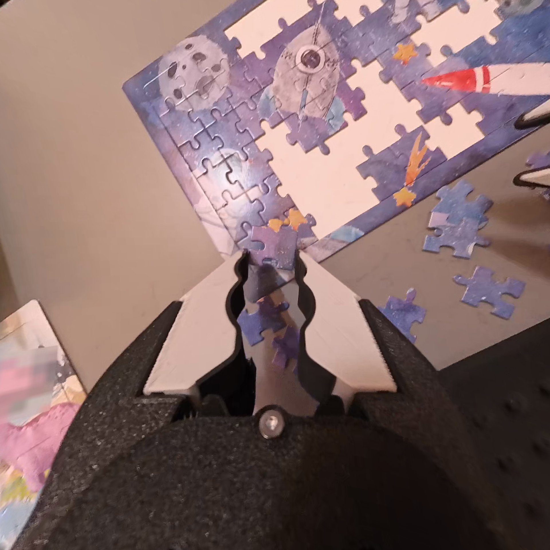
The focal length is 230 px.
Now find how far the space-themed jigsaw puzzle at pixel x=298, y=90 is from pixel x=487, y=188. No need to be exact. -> 16 centimetres.
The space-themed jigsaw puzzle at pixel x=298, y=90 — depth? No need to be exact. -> 18 centimetres.
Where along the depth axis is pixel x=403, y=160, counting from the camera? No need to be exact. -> 17 centimetres.
